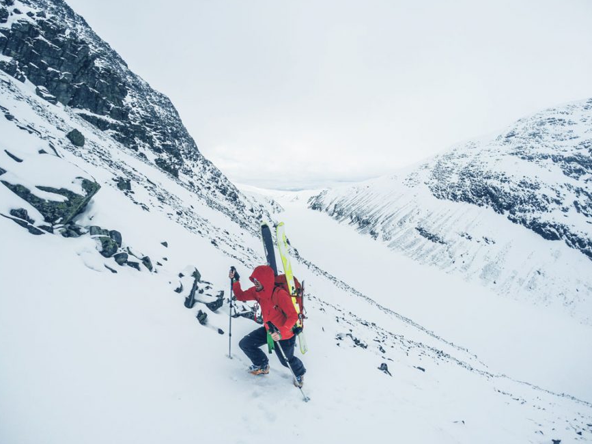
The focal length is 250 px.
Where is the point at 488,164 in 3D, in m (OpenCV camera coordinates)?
(58.33, -17.40, 75.30)

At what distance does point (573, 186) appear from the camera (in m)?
61.8

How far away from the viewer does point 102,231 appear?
23.9 ft

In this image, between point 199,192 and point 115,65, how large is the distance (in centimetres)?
4150

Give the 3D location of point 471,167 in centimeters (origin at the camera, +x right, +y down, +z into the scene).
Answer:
(5469, -1684, 7750)

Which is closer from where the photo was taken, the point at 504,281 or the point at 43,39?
the point at 43,39

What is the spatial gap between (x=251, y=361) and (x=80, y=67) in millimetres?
57788

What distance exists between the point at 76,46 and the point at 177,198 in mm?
40566

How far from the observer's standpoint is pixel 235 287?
6265mm

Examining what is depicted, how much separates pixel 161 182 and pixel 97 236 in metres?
24.6

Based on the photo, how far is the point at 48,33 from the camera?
39954mm

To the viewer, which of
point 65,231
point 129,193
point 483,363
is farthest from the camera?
point 483,363

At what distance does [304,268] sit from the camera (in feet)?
83.4

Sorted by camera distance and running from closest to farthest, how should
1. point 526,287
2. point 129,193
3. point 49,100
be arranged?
point 129,193
point 49,100
point 526,287

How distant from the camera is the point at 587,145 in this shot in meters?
70.1

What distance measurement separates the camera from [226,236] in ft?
71.3

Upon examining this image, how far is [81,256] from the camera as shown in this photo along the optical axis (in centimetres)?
609

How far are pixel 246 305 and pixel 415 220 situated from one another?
230ft

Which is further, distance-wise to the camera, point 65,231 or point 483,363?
point 483,363

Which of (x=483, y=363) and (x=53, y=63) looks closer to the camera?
(x=483, y=363)

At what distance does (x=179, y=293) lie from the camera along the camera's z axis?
7384mm

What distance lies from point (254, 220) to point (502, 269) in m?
53.1

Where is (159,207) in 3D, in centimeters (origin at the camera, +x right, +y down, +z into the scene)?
(-877, -87, 1597)
